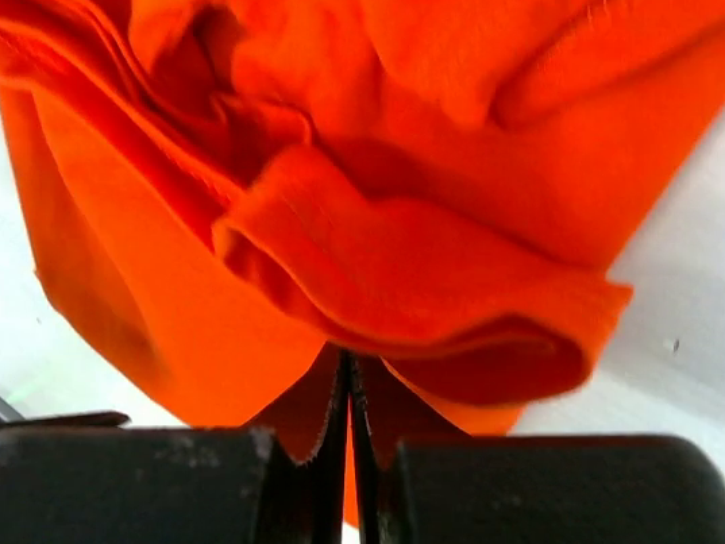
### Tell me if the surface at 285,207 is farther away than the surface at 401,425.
Yes

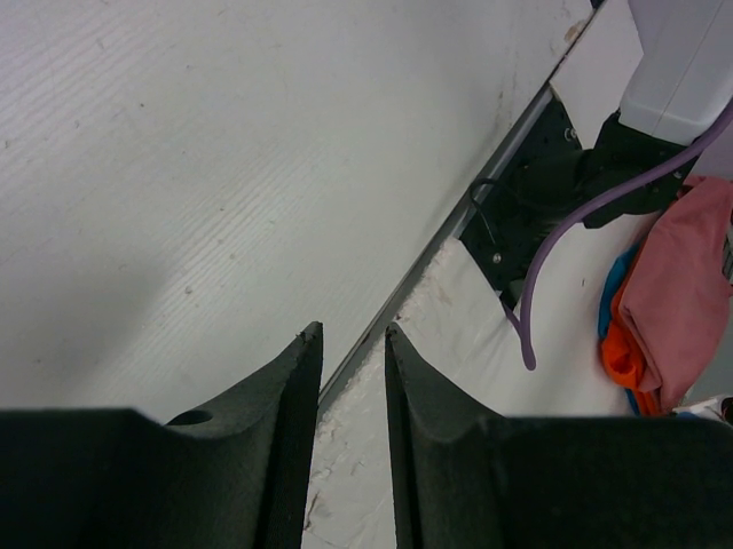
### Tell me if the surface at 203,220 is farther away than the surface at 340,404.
No

